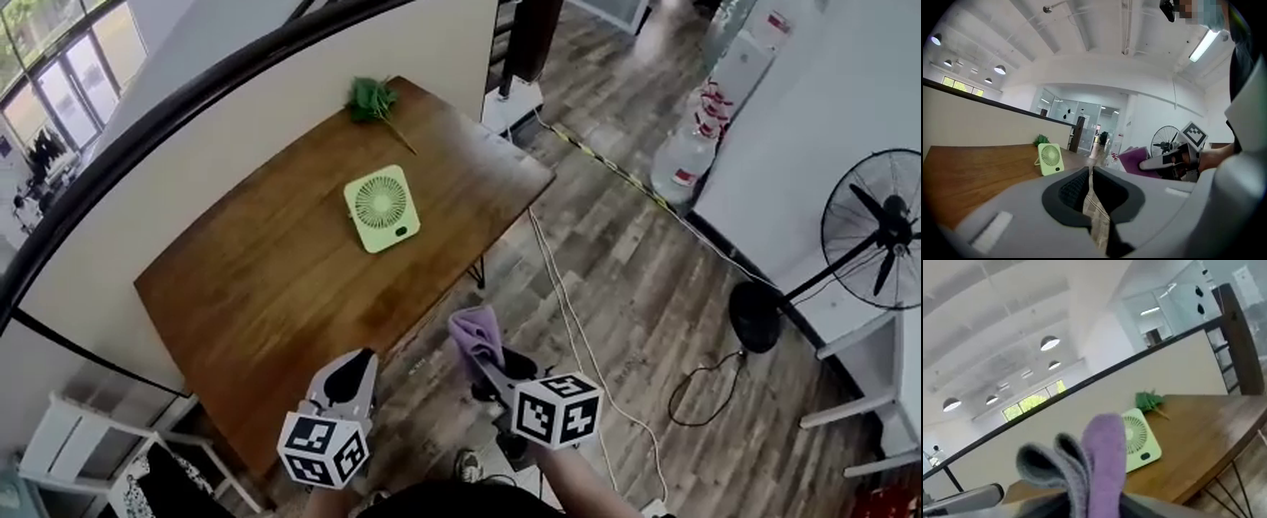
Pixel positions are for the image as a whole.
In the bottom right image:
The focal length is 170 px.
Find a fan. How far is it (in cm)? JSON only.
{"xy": [1140, 440], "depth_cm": 46.2}
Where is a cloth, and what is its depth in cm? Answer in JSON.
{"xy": [1096, 479], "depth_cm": 9.5}
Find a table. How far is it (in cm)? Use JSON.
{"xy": [1209, 434], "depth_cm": 42.2}
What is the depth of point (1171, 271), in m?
3.071
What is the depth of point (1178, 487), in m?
0.318
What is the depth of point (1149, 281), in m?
3.437
